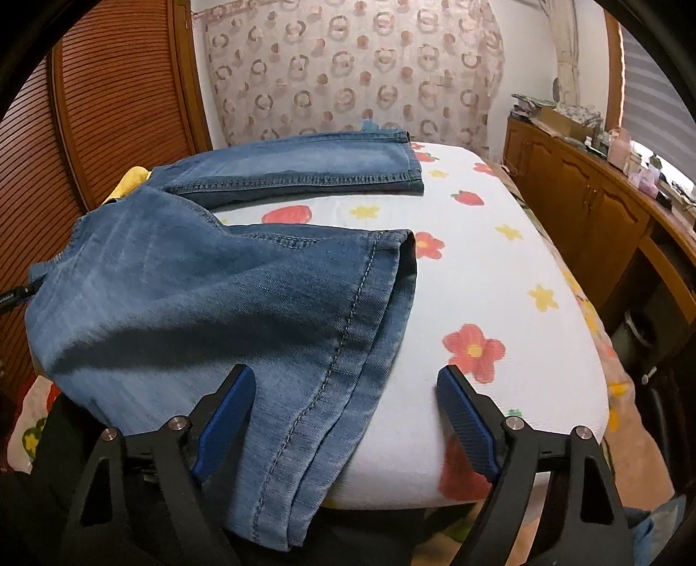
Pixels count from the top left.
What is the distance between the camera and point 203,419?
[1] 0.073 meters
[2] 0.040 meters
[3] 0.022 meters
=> 1
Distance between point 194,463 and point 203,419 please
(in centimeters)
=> 1.7 centimeters
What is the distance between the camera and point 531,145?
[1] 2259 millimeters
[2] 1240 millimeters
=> 2
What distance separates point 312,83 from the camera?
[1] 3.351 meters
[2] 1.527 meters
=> 2
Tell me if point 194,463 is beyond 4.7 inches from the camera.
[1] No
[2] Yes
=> 1
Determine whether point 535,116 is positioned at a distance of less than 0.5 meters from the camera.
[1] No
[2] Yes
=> 1
